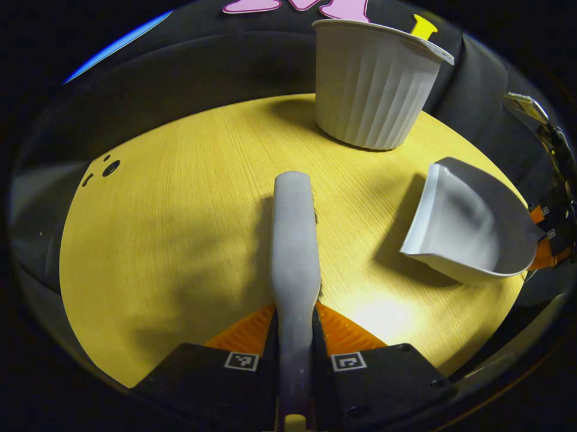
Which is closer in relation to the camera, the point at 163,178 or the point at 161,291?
the point at 161,291

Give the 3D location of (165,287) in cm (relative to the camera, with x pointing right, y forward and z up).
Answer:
(-11.5, 14.0, -7.4)

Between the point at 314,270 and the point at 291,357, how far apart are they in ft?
0.20

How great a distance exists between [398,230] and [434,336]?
5.24 inches

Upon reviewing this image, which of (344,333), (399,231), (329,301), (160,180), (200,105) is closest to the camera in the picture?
(344,333)

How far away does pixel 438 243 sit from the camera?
155 millimetres

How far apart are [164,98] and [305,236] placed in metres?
0.39

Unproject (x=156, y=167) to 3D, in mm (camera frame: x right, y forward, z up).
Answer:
(-198, 231, 83)

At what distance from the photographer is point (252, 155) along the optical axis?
0.765 feet

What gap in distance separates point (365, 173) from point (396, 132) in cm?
8.6

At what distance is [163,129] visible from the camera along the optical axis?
0.981 ft

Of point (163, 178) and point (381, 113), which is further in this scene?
point (163, 178)

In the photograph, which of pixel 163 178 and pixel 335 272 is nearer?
pixel 335 272

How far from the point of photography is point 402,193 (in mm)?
198

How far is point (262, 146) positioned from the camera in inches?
9.60

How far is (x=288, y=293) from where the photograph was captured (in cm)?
10.0

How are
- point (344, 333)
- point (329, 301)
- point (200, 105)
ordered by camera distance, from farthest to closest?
point (200, 105), point (329, 301), point (344, 333)

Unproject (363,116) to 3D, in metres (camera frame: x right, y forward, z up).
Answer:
(0.090, 0.194, 0.140)

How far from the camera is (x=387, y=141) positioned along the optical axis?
22.1 centimetres

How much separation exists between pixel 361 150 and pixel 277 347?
267 mm

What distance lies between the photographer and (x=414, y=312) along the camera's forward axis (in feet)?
0.40

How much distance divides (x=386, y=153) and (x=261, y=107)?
25.7 centimetres

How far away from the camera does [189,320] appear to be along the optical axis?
0.410 ft
